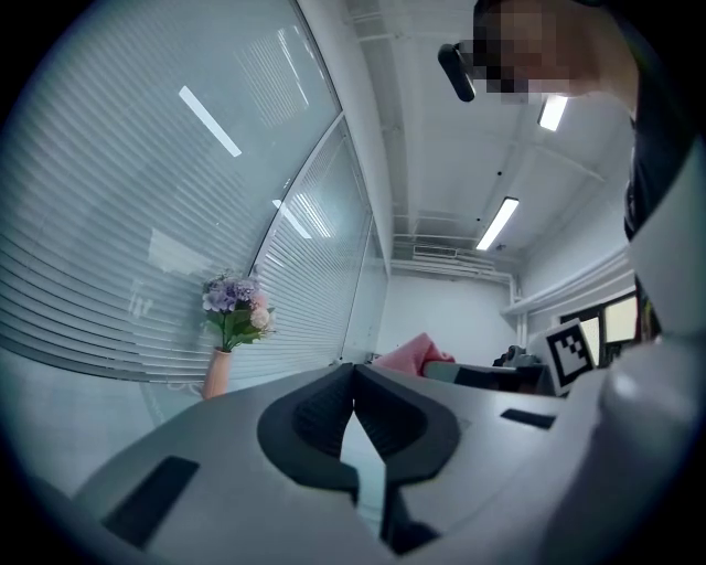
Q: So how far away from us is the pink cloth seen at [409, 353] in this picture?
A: 18.6 cm
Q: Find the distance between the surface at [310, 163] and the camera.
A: 67.4 cm
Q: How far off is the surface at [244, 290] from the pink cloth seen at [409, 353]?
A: 33.7 cm
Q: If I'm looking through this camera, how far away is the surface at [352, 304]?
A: 155.1 cm
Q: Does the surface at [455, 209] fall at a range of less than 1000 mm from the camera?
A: no
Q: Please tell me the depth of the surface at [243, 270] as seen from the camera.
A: 47.4 cm
